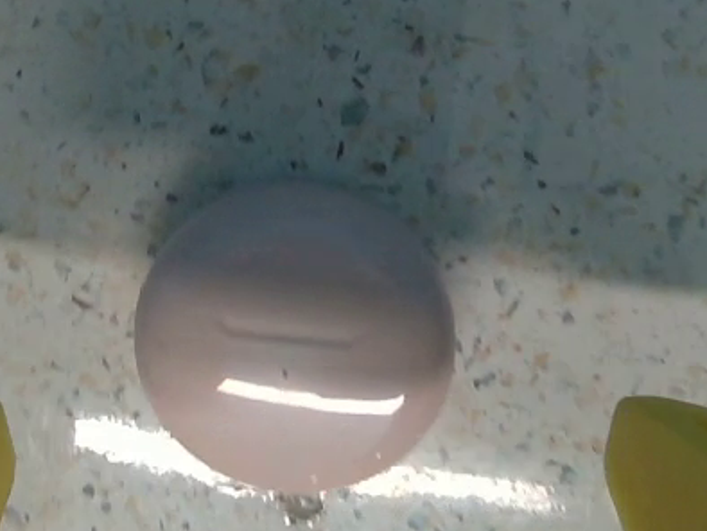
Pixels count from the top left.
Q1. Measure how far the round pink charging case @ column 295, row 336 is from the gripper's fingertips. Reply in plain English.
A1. The round pink charging case sits 2.0 cm from the gripper's fingertips.

